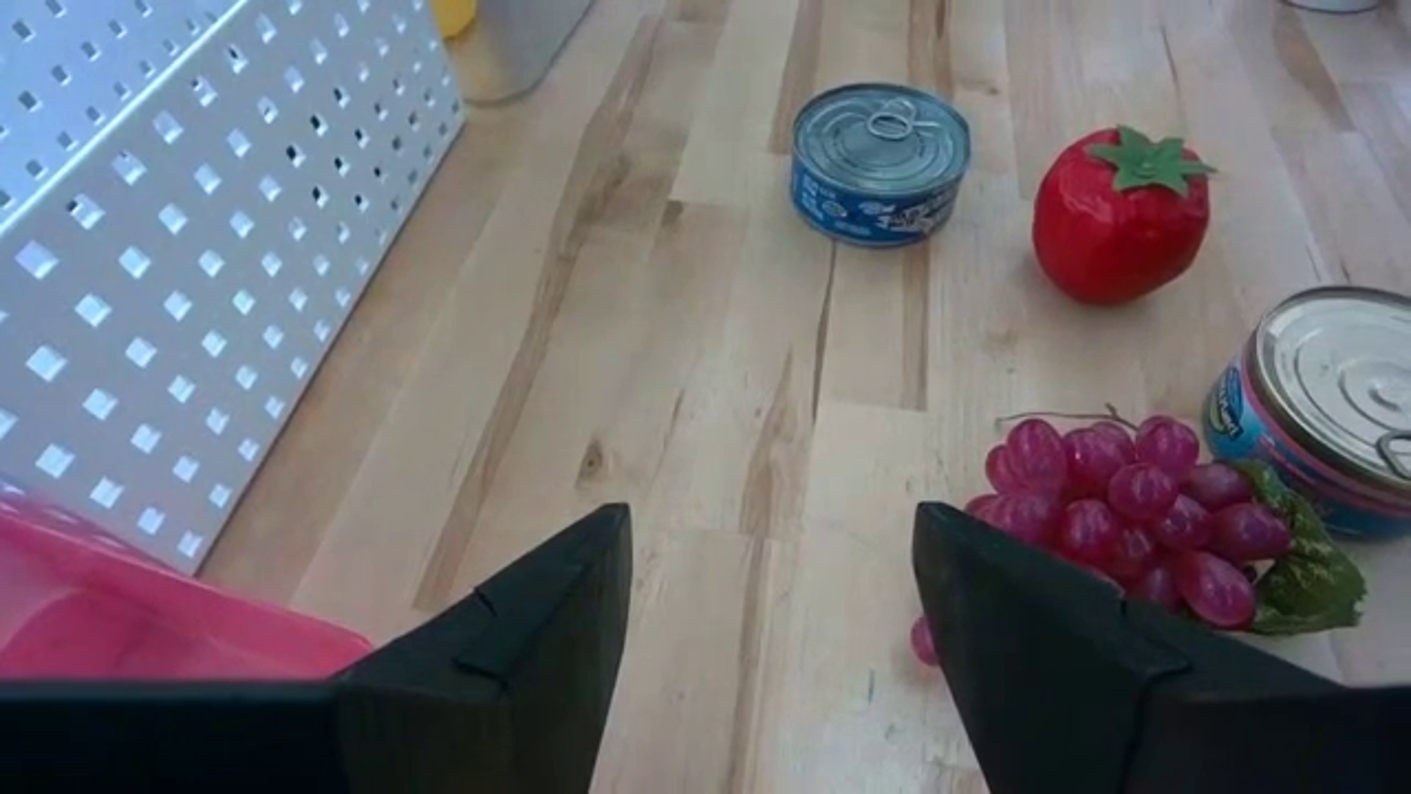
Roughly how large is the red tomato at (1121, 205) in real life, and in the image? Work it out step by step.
True size ≈ 7.0 cm
Edge pixels: (1117, 302), (1126, 128)
Apparent size = √((1126 − 1117)² + (302 − 128)²) = 174 px
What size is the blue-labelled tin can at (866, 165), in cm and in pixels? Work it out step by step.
True size ≈ 7.7 cm
Edge pixels: (794, 165), (966, 165)
Apparent size = 966 − 794 = 172 px
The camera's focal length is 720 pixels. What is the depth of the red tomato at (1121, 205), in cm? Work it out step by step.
Depth = focal length × true size ÷ apparent size = 720 × 7.0 ÷ 174 = 29.0 cm
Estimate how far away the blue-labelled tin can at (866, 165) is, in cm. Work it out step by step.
Depth = focal length × true size ÷ apparent size = 720 × 7.7 ÷ 172 = 32.2 cm
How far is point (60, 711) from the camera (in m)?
0.035
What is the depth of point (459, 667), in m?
0.059
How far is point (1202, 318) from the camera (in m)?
0.309
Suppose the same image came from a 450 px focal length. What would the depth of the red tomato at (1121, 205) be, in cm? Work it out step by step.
Depth = focal length × true size ÷ apparent size = 450 × 7.0 ÷ 174 = 18.1 cm
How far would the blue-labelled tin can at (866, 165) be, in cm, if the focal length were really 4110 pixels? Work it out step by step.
Depth = focal length × true size ÷ apparent size = 4110 × 7.7 ÷ 172 = 184.0 cm
